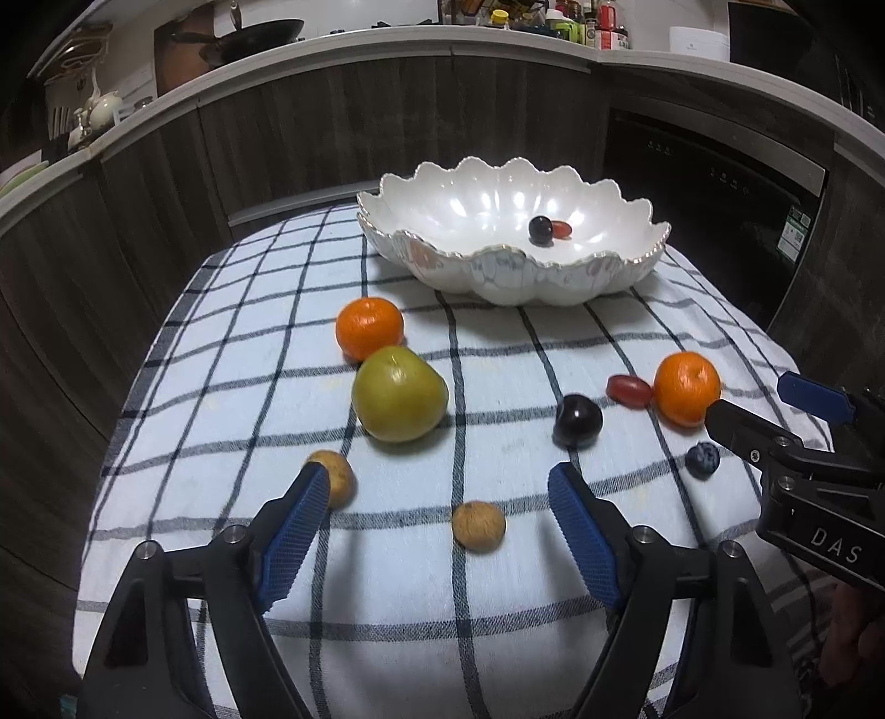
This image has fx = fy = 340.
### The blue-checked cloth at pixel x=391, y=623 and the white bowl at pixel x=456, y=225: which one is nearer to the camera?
Looks like the blue-checked cloth.

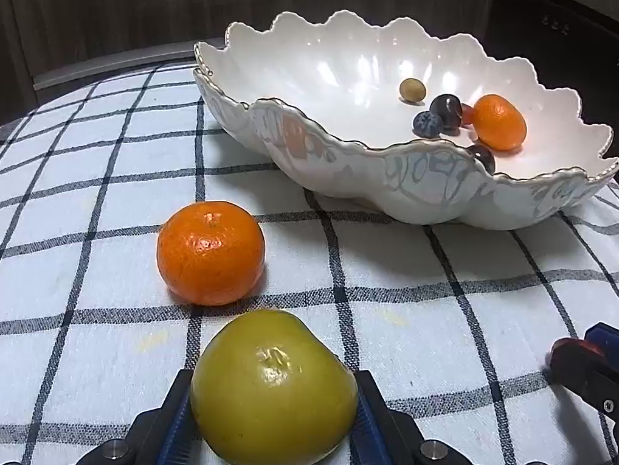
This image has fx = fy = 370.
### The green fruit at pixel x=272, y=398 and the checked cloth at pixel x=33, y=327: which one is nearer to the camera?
Looks like the green fruit.

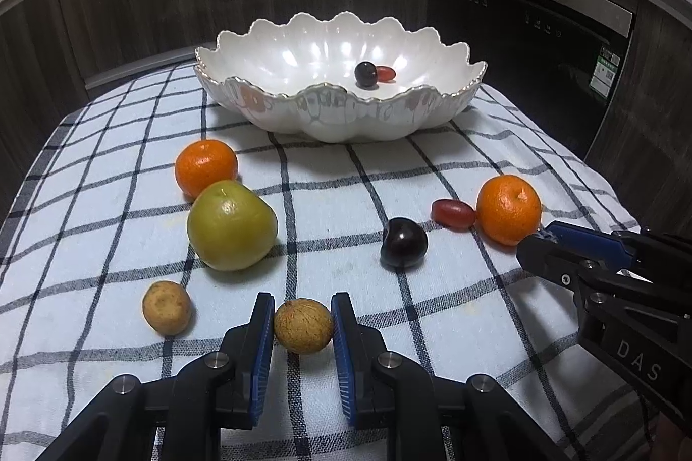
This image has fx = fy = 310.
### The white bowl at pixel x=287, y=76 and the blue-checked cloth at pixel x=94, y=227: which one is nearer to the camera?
Looks like the blue-checked cloth.

